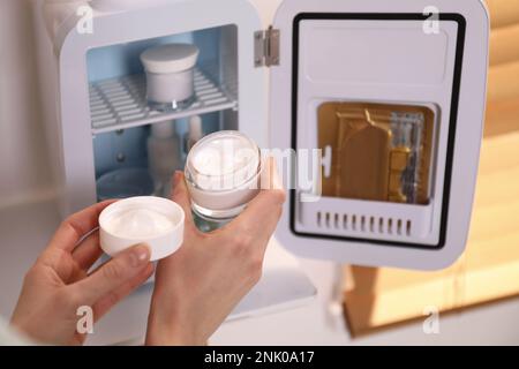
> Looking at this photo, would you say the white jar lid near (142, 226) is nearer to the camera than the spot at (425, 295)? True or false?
true
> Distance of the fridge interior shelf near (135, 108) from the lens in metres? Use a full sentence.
The fridge interior shelf near (135, 108) appears at a camera distance of 1.074 meters.
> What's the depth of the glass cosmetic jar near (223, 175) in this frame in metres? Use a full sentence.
From where the picture was taken, the glass cosmetic jar near (223, 175) is about 0.973 meters away.
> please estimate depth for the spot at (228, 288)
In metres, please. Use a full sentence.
From where the picture was taken, the spot at (228, 288) is about 0.959 meters away.
